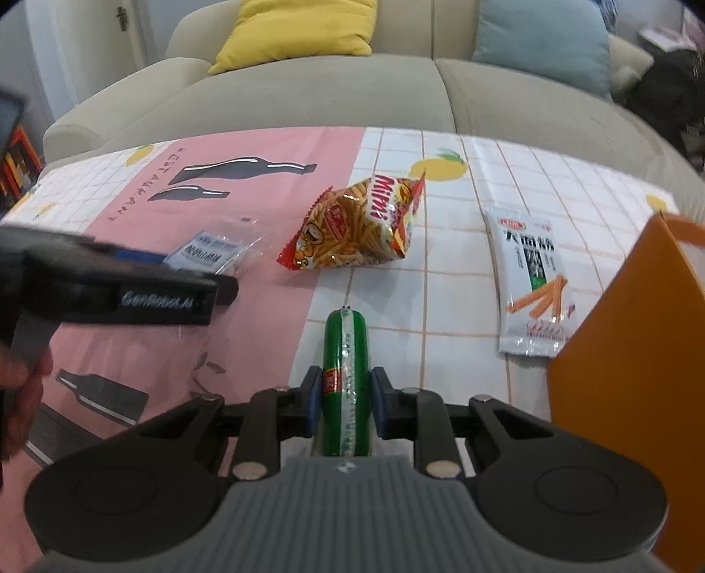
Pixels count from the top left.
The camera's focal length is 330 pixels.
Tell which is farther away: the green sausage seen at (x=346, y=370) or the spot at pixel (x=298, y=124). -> Between the green sausage seen at (x=346, y=370) and the spot at pixel (x=298, y=124), the greater distance from the camera belongs to the spot at pixel (x=298, y=124).
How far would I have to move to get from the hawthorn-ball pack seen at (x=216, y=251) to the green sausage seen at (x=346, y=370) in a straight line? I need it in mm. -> The real-world distance between the hawthorn-ball pack seen at (x=216, y=251) and the green sausage seen at (x=346, y=370) is approximately 138mm.
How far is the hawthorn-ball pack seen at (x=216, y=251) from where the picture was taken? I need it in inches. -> The hawthorn-ball pack seen at (x=216, y=251) lies at roughly 8.4in from the camera.
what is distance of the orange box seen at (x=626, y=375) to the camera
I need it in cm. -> The camera sees the orange box seen at (x=626, y=375) at a depth of 8.9cm.
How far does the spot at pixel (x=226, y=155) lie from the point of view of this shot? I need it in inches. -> Relative to the camera, the spot at pixel (x=226, y=155) sits at a depth of 13.9in.
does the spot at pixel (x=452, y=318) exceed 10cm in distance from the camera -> Yes
